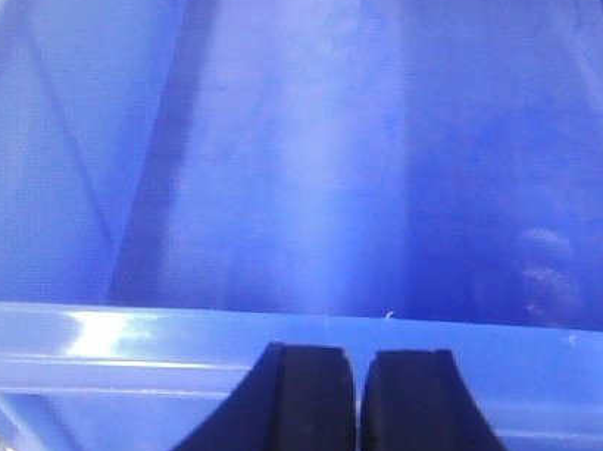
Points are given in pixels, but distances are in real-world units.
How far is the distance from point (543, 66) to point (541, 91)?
0.025 meters

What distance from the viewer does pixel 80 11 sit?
1.080 ft

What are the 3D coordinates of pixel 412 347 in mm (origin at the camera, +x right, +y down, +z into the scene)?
(29, 32, 188)

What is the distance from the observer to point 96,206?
361mm

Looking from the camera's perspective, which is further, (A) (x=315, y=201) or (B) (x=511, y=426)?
(A) (x=315, y=201)

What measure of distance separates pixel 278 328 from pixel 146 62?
0.285 meters

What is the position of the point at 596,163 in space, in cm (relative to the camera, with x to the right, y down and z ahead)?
(18.2, -3.8, 44.5)

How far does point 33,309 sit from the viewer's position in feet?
0.624

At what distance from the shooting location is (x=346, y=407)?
99 mm

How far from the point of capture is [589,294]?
0.388m

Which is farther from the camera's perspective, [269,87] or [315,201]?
[269,87]

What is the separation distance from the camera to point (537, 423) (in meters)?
0.180

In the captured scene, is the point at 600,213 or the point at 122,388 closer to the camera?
the point at 122,388

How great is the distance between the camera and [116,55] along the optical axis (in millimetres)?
382

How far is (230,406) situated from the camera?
0.324 feet

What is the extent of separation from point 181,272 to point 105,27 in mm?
128

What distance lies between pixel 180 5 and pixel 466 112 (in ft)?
0.682

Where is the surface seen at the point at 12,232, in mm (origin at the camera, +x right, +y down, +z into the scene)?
(-105, 3, 275)

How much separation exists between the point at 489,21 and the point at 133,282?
31.7 cm

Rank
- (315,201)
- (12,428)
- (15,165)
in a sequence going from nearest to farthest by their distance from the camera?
1. (12,428)
2. (15,165)
3. (315,201)

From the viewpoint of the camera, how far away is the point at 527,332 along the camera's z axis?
18.8 centimetres

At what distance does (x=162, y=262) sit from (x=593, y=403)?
0.263 m

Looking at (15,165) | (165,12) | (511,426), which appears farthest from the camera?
(165,12)
